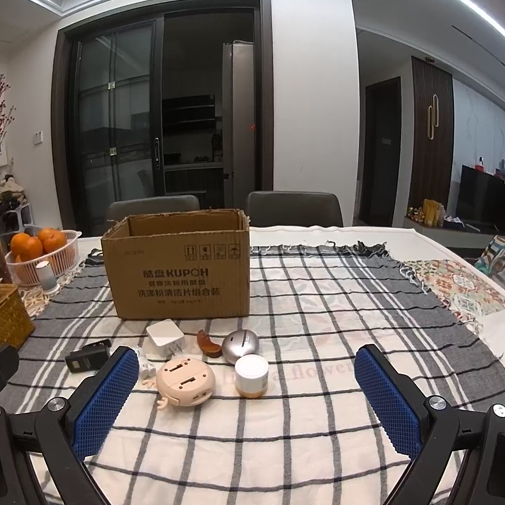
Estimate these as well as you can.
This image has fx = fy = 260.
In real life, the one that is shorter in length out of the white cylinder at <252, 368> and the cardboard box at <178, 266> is the white cylinder.
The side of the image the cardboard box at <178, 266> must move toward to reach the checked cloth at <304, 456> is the right.
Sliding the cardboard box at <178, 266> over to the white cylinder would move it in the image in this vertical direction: down.
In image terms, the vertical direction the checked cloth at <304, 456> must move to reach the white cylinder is up.
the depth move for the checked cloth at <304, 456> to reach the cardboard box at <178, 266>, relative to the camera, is farther
